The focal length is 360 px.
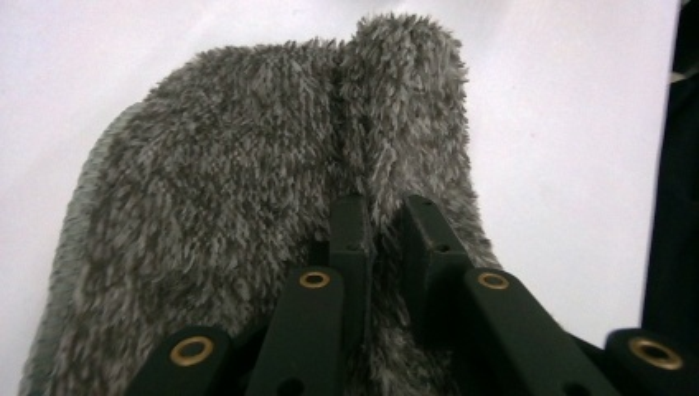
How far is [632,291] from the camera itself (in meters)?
0.154

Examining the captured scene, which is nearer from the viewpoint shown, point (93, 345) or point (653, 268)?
point (93, 345)

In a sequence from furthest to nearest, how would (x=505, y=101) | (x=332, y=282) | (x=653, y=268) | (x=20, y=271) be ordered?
(x=653, y=268)
(x=505, y=101)
(x=20, y=271)
(x=332, y=282)

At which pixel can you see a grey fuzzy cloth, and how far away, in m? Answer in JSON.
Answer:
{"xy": [239, 205], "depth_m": 0.107}

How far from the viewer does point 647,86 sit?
18.4 cm

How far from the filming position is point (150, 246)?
9.6cm

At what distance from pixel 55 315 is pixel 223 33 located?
0.120 m

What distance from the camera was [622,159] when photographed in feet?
0.559

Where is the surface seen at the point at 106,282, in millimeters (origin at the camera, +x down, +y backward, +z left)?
(22, -91, 62)

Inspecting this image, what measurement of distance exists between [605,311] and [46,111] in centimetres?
23.6

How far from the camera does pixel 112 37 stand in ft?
0.472

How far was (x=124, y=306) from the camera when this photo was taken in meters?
0.090

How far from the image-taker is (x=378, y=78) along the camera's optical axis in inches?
4.66

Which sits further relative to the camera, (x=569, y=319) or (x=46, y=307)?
(x=569, y=319)

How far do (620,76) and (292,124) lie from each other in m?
0.174

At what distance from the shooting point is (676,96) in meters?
0.299

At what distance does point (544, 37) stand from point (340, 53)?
0.113 m

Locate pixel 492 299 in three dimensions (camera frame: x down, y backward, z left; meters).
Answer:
(0.019, -0.066, -0.026)
